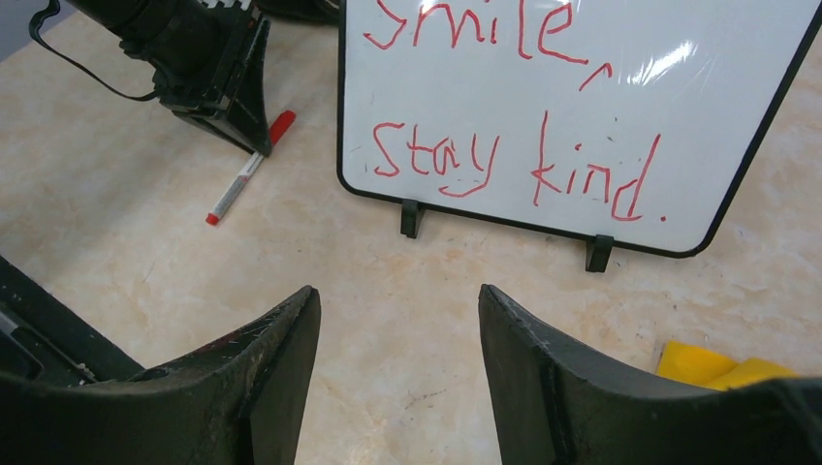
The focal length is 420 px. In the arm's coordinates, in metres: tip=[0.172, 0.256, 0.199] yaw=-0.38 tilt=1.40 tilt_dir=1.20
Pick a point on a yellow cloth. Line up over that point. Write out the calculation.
Yellow cloth: pixel (692, 365)
Where the gripper would land: (415, 391)
Offset right in the picture ≈ 0.192 m
Offset up in the picture ≈ 0.010 m
Picture right, in the arm's axes = (cos(yaw), sin(yaw)) = (cos(-0.38), sin(-0.38)) = (0.929, -0.371)
Picture up, in the arm's axes = (-sin(yaw), cos(yaw)) = (0.371, 0.929)
Move = offset right × picture right + offset up × picture up = 0.192 × (0.929, -0.371) + 0.010 × (0.371, 0.929) = (0.182, -0.062) m
Target = tip + move = (0.172, 0.256) + (0.182, -0.062) = (0.354, 0.194) m
Length of the move = √(0.182² + (-0.062)²) = 0.192 m
Lined up already (within 0.02 m)? 0.192 ≥ 0.02, so no
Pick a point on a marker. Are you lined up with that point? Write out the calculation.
Marker: pixel (283, 120)
Where the gripper would land: (415, 391)
Offset right in the picture ≈ -0.133 m
Offset up in the picture ≈ 0.260 m
Picture right, in the arm's axes = (cos(yaw), sin(yaw)) = (cos(-0.38), sin(-0.38)) = (0.929, -0.371)
Picture up, in the arm's axes = (-sin(yaw), cos(yaw)) = (0.371, 0.929)
Move = offset right × picture right + offset up × picture up = -0.133 × (0.929, -0.371) + 0.260 × (0.371, 0.929) = (-0.027, 0.291) m
Target = tip + move = (0.172, 0.256) + (-0.027, 0.291) = (0.145, 0.547) m
Length of the move = √((-0.027)² + 0.291²) = 0.292 m
Lined up (within 0.02 m)? 0.292 ≥ 0.02, so no
